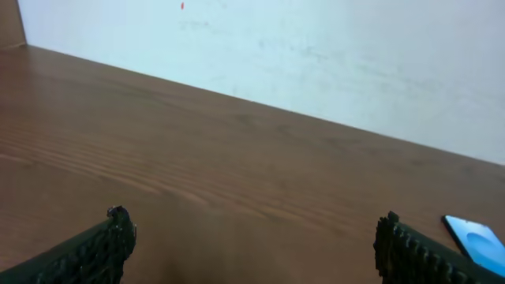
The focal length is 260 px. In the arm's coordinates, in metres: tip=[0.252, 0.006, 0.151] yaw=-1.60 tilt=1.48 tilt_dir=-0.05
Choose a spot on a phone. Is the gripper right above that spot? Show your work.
Phone: pixel (477, 241)
Where the gripper would land: below the image
Error right in the image ≈ 0.368 m
Error up in the image ≈ 0.178 m
Image right, in the arm's axes = (cos(yaw), sin(yaw)) = (cos(-1.60), sin(-1.60)) = (-0.029, -1.000)
Image up, in the arm's axes = (-sin(yaw), cos(yaw)) = (1.000, -0.029)
Move = error right × image right + error up × image up = 0.368 × (-0.029, -1.000) + 0.178 × (1.000, -0.029) = (0.167, -0.373) m
Goal = tip + move = (0.252, 0.006) + (0.167, -0.373) = (0.419, -0.367) m
Length of the move = √(0.167² + (-0.373)²) = 0.409 m
Lined up (within 0.02 m)? 0.409 ≥ 0.02, so no
